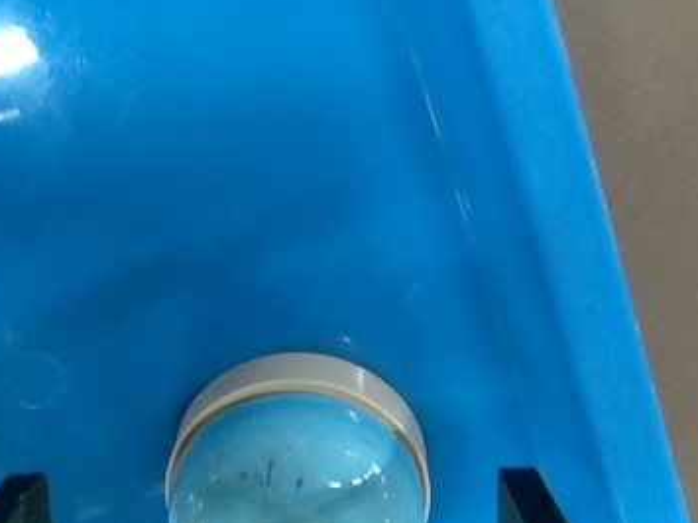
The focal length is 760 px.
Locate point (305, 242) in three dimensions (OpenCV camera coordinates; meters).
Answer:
(-0.010, -0.005, 0.177)

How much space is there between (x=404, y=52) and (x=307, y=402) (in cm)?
7.9

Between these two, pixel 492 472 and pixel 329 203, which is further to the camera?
pixel 492 472

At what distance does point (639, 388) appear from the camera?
156 millimetres

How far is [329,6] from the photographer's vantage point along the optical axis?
0.521 feet

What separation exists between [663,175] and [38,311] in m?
0.15

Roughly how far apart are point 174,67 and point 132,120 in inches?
0.61

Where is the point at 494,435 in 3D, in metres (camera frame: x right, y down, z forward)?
(0.036, 0.043, 0.195)

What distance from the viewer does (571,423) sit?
6.66 inches

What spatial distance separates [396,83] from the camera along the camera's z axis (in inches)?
6.47

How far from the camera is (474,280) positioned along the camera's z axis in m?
0.18

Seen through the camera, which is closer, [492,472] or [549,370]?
[549,370]

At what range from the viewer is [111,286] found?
180 millimetres

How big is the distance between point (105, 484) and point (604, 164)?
0.15 m

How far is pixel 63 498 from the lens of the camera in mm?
201

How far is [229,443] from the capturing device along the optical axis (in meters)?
0.17

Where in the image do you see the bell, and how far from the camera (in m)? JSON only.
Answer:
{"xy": [295, 490], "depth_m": 0.161}

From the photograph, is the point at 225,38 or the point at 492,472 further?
the point at 492,472
